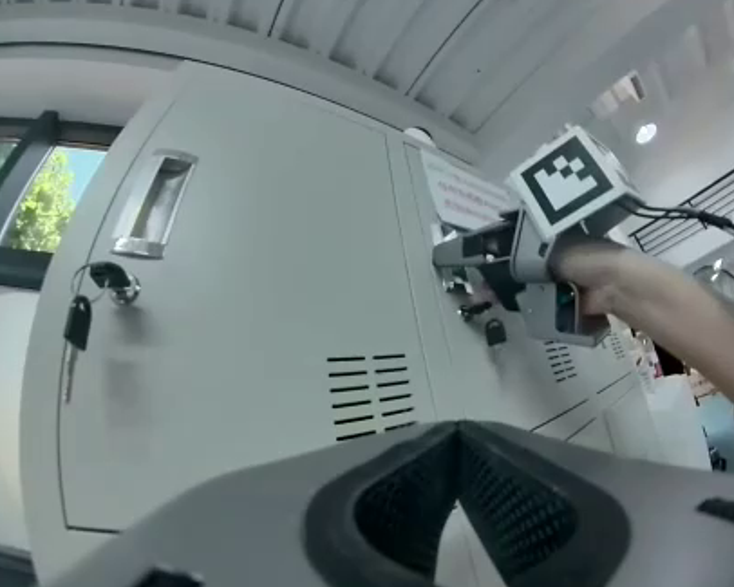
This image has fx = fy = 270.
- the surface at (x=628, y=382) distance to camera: 38.0 cm
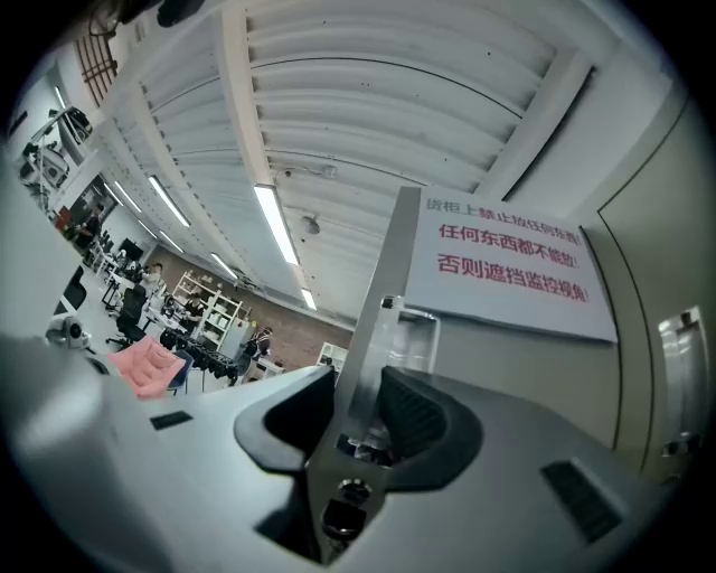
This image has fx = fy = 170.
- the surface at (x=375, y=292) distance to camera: 11.8 cm
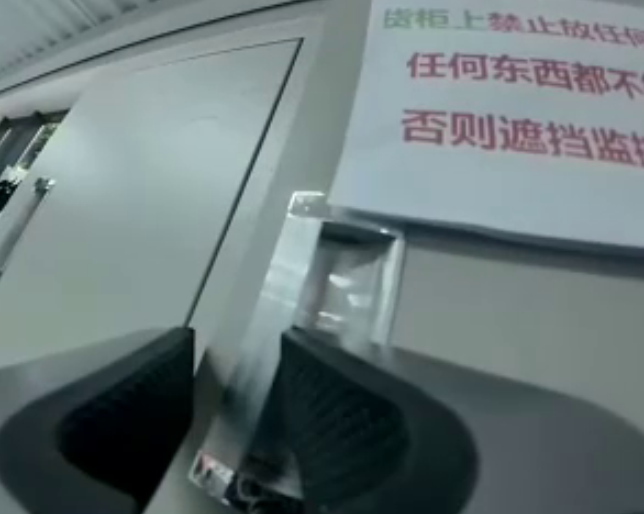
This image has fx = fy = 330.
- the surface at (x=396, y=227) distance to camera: 12.1 cm
